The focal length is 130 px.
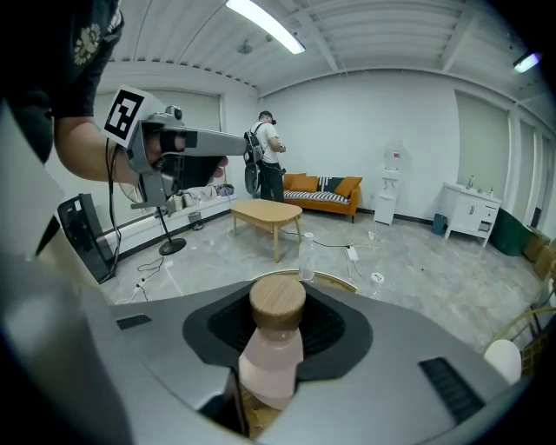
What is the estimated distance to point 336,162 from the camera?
2313mm

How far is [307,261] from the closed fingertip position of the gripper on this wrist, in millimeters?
344

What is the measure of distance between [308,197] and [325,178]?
0.656m

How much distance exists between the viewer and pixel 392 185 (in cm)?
159.8

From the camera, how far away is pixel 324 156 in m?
2.406

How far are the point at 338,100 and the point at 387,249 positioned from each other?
2611mm

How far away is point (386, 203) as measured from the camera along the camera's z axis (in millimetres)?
1728

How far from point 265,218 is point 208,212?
1.760 metres

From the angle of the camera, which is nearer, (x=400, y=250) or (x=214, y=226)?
(x=400, y=250)

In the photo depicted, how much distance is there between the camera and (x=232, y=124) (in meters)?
2.367

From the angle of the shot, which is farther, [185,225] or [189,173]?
[185,225]

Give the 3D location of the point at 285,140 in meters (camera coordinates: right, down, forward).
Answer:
(0.152, -1.749, 2.745)

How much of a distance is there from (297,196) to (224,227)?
1.396m

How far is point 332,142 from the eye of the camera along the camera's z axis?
2220 millimetres

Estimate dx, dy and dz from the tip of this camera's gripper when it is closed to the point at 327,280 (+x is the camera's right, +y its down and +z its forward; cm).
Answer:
(21.4, 21.1, 39.9)

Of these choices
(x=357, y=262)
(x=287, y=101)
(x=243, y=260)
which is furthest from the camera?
(x=287, y=101)

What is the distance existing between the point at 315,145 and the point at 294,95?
4.196 feet

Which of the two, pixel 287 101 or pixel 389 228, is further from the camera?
pixel 287 101

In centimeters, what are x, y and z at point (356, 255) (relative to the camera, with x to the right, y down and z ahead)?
(81.0, 39.1, 123.2)

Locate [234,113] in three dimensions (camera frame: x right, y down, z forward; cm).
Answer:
(-94.9, -222.1, 231.1)

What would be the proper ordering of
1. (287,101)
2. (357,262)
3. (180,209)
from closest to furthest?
(357,262) < (180,209) < (287,101)

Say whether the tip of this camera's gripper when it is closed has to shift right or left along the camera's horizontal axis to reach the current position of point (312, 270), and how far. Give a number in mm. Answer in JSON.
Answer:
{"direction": "right", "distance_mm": 125}

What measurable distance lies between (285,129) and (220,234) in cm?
257.8

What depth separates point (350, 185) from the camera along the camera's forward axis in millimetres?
1916

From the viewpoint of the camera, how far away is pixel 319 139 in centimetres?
234.2

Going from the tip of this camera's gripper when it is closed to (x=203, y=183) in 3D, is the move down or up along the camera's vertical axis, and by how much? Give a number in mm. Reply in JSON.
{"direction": "up", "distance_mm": 105}

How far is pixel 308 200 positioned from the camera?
225.4 centimetres
